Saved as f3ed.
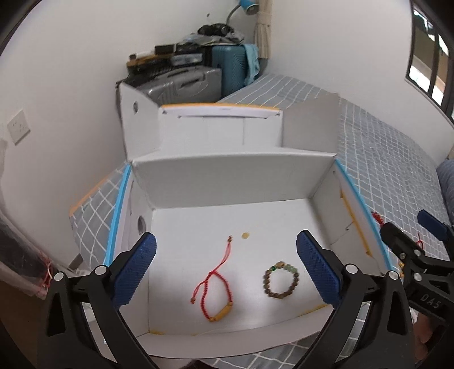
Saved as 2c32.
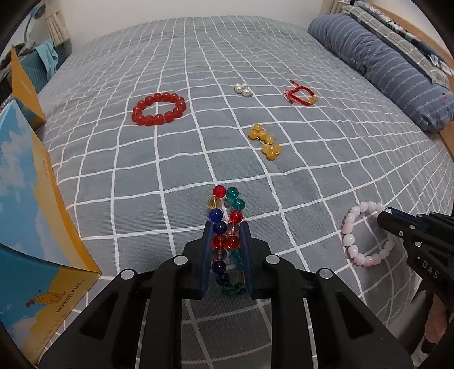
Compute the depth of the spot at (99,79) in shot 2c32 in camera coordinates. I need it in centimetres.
approximately 30.5 centimeters

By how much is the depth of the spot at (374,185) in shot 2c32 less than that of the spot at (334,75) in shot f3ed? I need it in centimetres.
61.8 centimeters

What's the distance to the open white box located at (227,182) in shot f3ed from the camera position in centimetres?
approximately 27.4 centimeters

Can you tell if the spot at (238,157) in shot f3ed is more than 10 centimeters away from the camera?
yes

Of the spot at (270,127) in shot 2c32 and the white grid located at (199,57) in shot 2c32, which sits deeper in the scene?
the white grid located at (199,57) in shot 2c32

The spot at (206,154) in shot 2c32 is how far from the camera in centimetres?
approximately 17.0 centimeters

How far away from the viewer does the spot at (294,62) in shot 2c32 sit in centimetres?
approximately 39.0 centimeters

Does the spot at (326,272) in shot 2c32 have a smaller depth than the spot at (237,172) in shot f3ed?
yes

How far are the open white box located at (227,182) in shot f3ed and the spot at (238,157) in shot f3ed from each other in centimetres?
approximately 5.2 centimeters

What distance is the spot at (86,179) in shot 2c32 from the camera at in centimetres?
approximately 14.5 centimeters

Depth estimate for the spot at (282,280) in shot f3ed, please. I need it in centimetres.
approximately 23.3 centimeters

